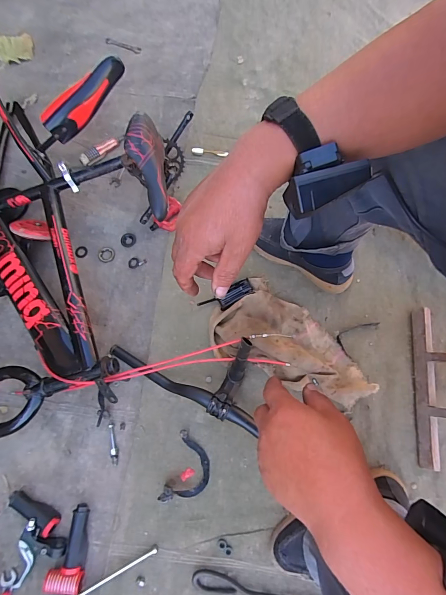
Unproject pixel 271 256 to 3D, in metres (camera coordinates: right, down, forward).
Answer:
(0.114, -0.097, 0.774)

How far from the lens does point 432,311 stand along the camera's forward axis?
29.10 inches

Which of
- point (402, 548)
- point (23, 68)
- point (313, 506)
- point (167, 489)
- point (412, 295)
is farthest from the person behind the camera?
point (23, 68)

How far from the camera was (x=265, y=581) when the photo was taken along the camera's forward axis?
1.956ft

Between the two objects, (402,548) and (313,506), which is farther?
(313,506)

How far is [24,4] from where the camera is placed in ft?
3.498

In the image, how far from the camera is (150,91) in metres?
0.956

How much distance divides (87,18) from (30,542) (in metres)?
1.392

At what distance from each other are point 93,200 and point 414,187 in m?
0.740

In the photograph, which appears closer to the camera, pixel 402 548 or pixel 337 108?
pixel 402 548

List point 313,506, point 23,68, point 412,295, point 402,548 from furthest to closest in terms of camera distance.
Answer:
point 23,68 > point 412,295 > point 313,506 > point 402,548

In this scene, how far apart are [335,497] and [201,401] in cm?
43.2

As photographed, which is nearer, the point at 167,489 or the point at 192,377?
the point at 167,489

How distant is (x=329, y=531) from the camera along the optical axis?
22.8 centimetres

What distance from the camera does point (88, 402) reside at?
2.266 feet

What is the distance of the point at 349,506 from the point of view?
0.740ft

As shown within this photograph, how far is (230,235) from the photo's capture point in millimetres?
301

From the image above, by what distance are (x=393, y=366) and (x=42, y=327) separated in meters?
0.726

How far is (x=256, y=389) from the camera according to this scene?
690mm

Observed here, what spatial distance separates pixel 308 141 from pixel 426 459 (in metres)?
0.654

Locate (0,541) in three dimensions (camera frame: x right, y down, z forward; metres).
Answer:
(-0.412, 0.451, 0.610)

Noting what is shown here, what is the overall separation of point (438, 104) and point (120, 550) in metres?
0.798

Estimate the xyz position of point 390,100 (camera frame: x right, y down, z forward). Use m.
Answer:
(0.128, -0.151, 0.252)
